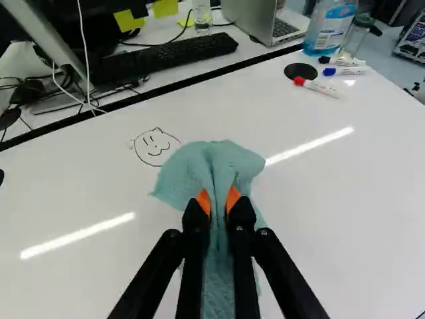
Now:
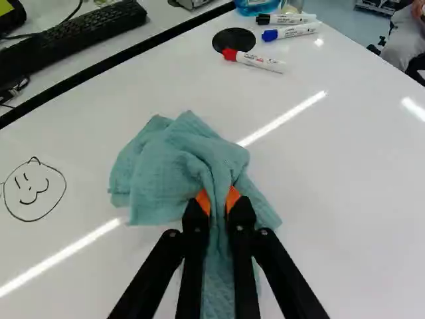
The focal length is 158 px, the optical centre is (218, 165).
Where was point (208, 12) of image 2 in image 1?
[281, 50]
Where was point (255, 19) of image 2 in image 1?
[317, 59]
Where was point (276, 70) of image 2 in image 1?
[334, 96]
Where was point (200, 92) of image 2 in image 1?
[276, 103]
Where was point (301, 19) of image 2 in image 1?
[353, 63]
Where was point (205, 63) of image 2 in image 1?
[279, 84]
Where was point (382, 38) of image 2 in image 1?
[417, 84]
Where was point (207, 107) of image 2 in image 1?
[282, 114]
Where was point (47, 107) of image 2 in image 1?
[165, 97]
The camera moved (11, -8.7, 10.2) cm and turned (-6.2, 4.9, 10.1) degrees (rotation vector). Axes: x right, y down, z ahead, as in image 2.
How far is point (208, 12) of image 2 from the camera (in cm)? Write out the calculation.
Same point in image 1: (281, 50)
Lens distortion: small
With the camera's turn undone = (281, 50) rotated by (6.2, -4.9, -10.1) degrees = (247, 16)
Parallax in x = 247 - 208 = 39 px
Pixels from centre = 247 - 218 = 29 px
Depth = (focal length * move right - pixels from centre * move ahead) / parallax = (158 * 11 - 29 * 10.2) / 39 = (1738 - 295.8) / 39 = 1442.2 / 39 = 37.0 cm
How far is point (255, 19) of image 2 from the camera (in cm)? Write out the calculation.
Same point in image 1: (317, 59)
Lens distortion: small
With the camera's turn undone = (317, 59) rotated by (6.2, -4.9, -10.1) degrees = (285, 22)
Parallax in x = 285 - 255 = 30 px
Pixels from centre = 285 - 218 = 67 px
Depth = (focal length * move right - pixels from centre * move ahead) / parallax = (158 * 11 - 67 * 10.2) / 30 = (1738 - 683.4) / 30 = 1054.6 / 30 = 35.2 cm
